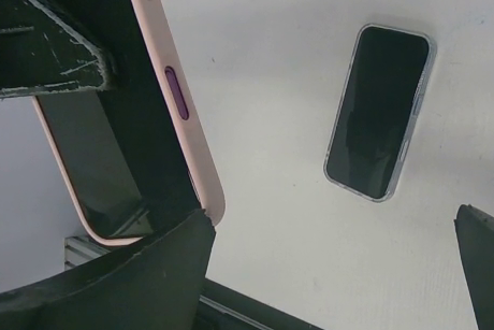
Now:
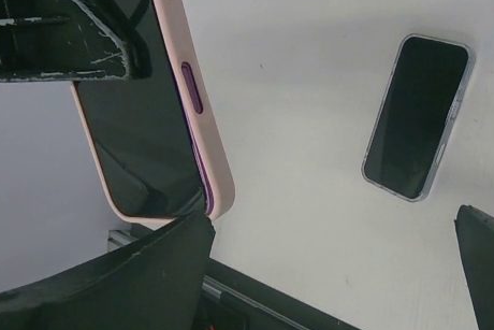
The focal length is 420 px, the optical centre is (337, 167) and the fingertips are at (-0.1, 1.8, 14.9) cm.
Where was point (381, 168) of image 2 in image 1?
[344, 167]
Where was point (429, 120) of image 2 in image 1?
[390, 116]
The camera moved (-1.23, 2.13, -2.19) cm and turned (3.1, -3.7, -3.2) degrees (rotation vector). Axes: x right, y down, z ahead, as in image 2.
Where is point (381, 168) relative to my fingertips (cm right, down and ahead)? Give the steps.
Same point in image 1: (344, 167)
Lens distortion: small
Without the rotation = (344, 167) rotated by (-3.1, 3.7, 3.2) degrees = (371, 191)
Parallax in y = 191 - 168 = 23 px
Pixels from centre = 191 - 167 = 24 px
Depth = (focal length * move down - pixels from centre * move ahead) / parallax = (420 * 2.13 - 24 * (-2.19)) / 23 = (894.6 - (-52.56)) / 23 = 947.16 / 23 = 41.2 cm
Right of the camera = (x - centre x) * depth / focal length = (381 - 337) * 41.2 / 420 = 4.3 cm
Down from the camera = (y - centre y) * depth / focal length = (168 - 167) * 41.2 / 420 = 0.1 cm
Offset = (right, down, depth) - fingertips = (4.3, 0.1, 41.2) - (-0.1, 1.8, 14.9) = (4.4, -1.7, 26.3) cm
Is that point where the fingertips would close? no
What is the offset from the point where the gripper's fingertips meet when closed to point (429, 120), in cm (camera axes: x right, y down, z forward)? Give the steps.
Same point in image 1: (390, 116)
Lens distortion: small
Without the rotation = (390, 116) rotated by (-3.1, 3.7, 3.2) degrees = (420, 142)
Parallax in y = 142 - 120 = 22 px
Pixels from centre = 142 - 167 = -25 px
Depth = (focal length * move down - pixels from centre * move ahead) / parallax = (420 * 2.13 - (-25) * (-2.19)) / 22 = (894.6 - 54.75) / 22 = 839.85 / 22 = 38.2 cm
Right of the camera = (x - centre x) * depth / focal length = (429 - 337) * 38.2 / 420 = 8.4 cm
Down from the camera = (y - centre y) * depth / focal length = (120 - 167) * 38.2 / 420 = -4.3 cm
Offset = (right, down, depth) - fingertips = (8.4, -4.3, 38.2) - (-0.1, 1.8, 14.9) = (8.5, -6.1, 23.3) cm
Is that point where the fingertips would close? no
